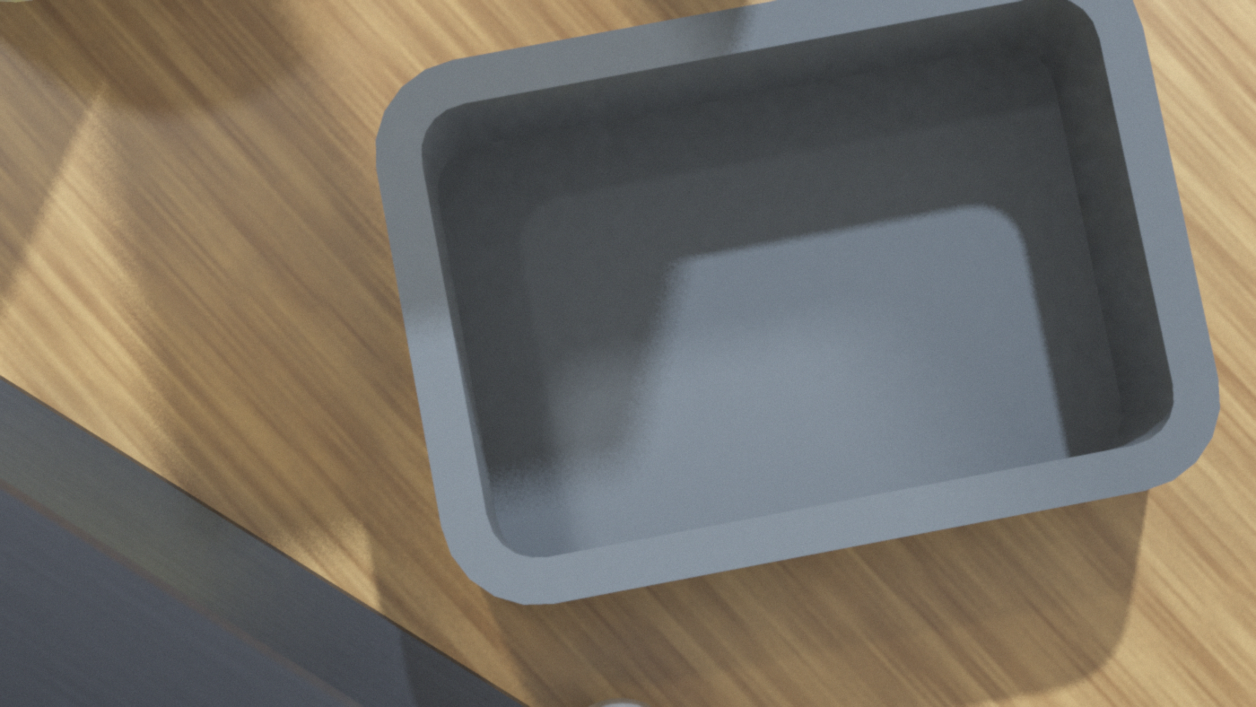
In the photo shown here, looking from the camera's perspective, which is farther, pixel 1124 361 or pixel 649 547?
pixel 1124 361

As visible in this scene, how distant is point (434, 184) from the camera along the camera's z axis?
376mm

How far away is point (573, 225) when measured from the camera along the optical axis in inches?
15.10

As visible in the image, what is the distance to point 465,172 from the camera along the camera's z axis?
384 millimetres

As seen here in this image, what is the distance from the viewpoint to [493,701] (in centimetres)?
37.0

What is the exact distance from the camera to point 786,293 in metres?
0.383

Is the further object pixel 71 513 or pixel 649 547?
pixel 71 513

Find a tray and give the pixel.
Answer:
[789, 284]

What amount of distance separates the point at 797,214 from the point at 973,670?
81mm

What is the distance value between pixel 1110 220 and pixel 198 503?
0.154 metres

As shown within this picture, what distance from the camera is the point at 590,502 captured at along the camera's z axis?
1.244 feet

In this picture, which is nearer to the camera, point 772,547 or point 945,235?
point 772,547

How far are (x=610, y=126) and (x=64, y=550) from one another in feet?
0.558

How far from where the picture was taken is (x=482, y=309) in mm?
382

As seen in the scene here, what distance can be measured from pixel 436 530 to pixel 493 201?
0.183 ft

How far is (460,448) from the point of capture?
34.5 centimetres

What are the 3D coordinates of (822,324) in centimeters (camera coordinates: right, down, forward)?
(3.2, -0.5, 38.2)

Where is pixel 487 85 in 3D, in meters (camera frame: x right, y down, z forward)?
(-0.021, -0.041, 0.350)
